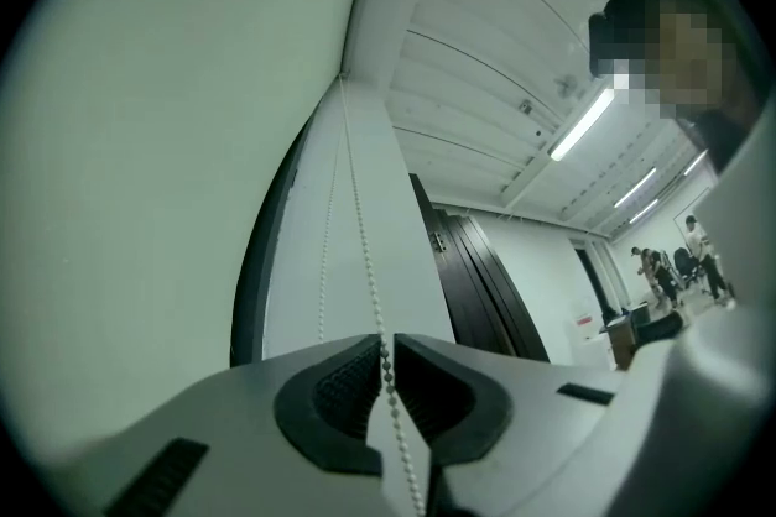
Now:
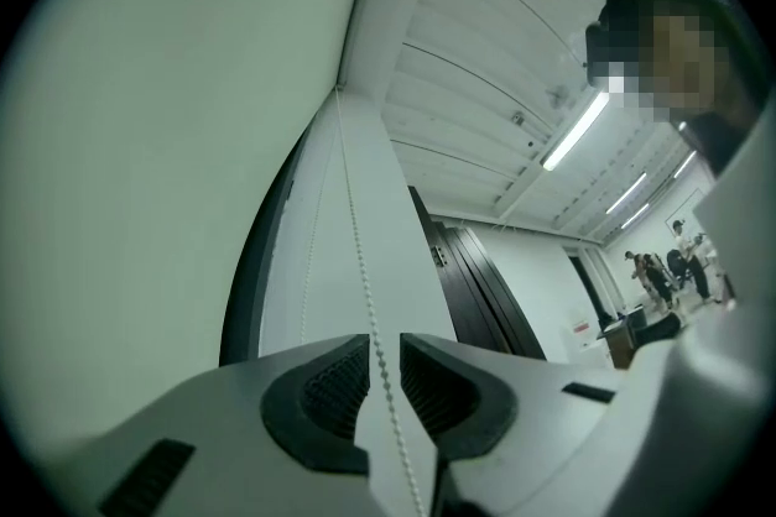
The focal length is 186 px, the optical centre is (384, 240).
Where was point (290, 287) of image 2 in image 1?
[294, 272]
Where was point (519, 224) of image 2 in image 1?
[525, 214]
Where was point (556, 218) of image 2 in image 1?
[563, 209]
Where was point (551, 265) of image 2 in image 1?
[557, 257]
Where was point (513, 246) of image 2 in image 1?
[518, 237]
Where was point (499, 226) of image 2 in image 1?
[505, 216]
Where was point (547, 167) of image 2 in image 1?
[555, 157]
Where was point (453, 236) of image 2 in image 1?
[455, 224]
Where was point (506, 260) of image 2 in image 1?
[511, 250]
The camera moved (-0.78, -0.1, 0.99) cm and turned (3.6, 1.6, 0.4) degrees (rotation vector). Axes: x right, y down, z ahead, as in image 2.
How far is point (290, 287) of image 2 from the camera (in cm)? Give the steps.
Match in image 1: (294, 272)
Lens distortion: too large to triangulate
Estimated depth ≈ 21.7 cm
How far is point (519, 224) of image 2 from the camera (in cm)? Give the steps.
Match in image 1: (525, 214)
Lens distortion: too large to triangulate
Estimated depth ≈ 248.1 cm
